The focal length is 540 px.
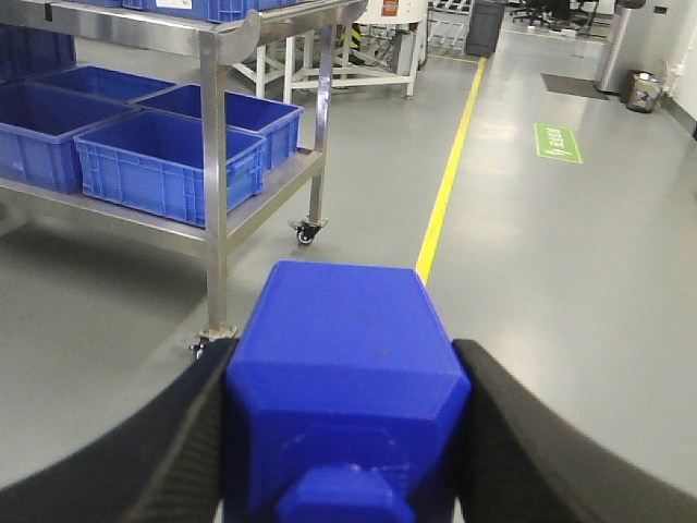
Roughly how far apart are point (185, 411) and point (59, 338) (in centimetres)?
166.7

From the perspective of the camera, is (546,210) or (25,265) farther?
(546,210)

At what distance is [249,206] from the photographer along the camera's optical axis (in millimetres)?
1496

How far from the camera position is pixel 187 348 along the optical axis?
1.549 m

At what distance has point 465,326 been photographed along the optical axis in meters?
1.781

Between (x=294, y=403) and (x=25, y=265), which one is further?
(x=25, y=265)

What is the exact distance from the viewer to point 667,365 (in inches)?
67.97

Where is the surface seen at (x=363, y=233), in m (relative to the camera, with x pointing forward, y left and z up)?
(2.241, -0.055, 0.042)

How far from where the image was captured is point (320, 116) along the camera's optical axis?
1.856 m

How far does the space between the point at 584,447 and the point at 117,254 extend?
2034mm

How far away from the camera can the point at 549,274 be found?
2126 millimetres

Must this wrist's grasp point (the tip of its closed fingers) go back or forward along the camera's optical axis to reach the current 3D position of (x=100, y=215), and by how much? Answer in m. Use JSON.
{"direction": "forward", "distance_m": 1.267}

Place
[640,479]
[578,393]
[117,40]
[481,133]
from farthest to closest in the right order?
[481,133]
[578,393]
[117,40]
[640,479]

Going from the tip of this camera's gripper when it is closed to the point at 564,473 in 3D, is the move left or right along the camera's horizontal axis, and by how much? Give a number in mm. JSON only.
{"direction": "right", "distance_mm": 28}

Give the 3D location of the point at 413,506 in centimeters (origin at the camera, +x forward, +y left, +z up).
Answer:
(9.4, -1.1, -4.5)

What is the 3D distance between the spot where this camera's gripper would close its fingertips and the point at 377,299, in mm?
19

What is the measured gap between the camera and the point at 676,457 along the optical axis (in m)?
1.404

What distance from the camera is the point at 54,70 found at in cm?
190.8

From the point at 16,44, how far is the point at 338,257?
50.51 inches

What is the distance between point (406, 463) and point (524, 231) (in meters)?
2.447

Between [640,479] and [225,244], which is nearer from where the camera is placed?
[640,479]

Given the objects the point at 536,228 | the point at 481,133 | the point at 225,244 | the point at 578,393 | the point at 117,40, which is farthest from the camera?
the point at 481,133

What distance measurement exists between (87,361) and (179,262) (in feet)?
1.731

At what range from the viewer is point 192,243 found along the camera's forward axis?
4.376 ft

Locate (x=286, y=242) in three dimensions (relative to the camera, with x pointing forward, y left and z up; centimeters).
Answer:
(211.2, 24.7, 0.6)

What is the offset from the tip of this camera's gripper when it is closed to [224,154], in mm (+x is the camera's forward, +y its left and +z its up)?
(1106, 284, 234)

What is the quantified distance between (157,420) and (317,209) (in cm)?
199.3
